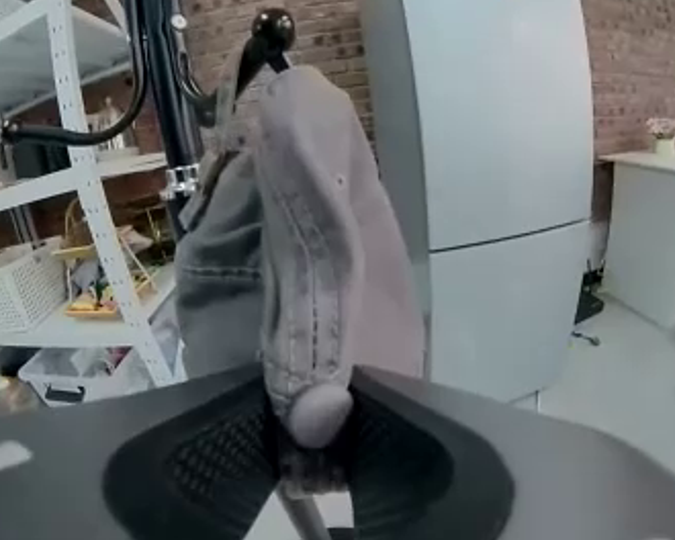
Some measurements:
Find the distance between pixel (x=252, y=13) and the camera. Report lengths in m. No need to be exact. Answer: About 0.90 m.
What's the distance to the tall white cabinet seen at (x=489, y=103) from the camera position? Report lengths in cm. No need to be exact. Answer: About 59 cm.
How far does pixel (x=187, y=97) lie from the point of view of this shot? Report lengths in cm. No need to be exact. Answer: About 19 cm.
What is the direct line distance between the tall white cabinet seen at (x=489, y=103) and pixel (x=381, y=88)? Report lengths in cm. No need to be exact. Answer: About 39 cm.
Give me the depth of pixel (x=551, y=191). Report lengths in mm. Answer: About 689 mm.
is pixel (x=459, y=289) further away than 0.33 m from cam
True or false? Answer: True.
